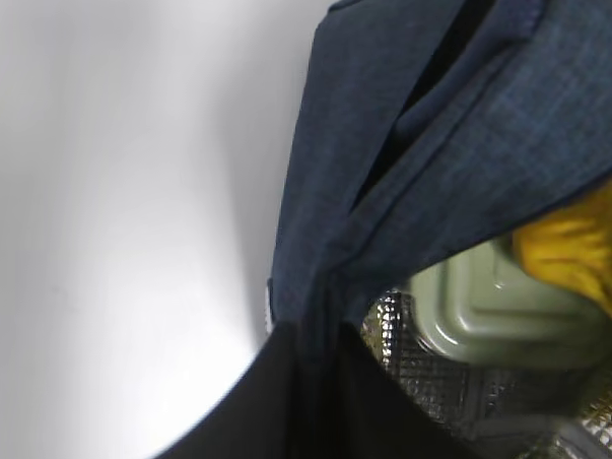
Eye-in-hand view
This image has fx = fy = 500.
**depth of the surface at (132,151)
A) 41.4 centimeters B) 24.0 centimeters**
B) 24.0 centimeters

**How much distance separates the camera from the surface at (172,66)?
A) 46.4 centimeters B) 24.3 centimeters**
B) 24.3 centimeters

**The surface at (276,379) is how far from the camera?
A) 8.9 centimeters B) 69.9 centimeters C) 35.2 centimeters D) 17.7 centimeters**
A) 8.9 centimeters

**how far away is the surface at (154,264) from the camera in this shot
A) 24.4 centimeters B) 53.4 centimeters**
A) 24.4 centimeters

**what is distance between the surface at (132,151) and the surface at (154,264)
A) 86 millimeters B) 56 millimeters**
B) 56 millimeters

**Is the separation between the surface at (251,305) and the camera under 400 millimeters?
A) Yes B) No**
A) Yes

